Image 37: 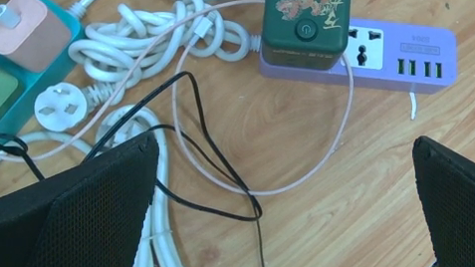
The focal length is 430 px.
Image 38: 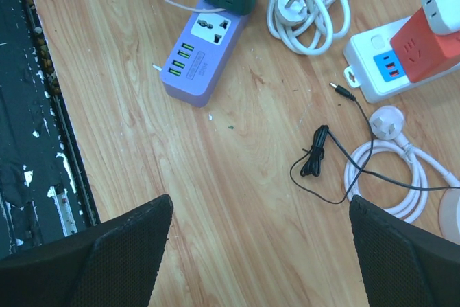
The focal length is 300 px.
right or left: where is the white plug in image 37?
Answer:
Left.
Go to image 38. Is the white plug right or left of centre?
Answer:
Right.
